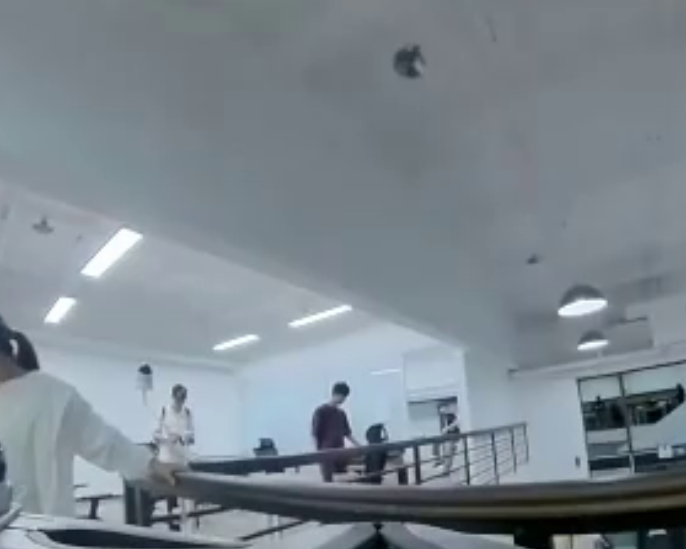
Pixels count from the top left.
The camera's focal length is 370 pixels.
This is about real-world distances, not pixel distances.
I'm wondering how far the spot at pixel [72, 355] is from the spot at pixel [556, 163]. Tell me briefly. Answer: Close to 644 cm.
Please tell me the depth of the spot at pixel [556, 163] as seen from the camera. Tell me briefly. Answer: 305 cm, roughly.
What's the camera's distance to the spot at pixel [674, 321]? Answer in a sentence. Answer: I'd say 450 cm.
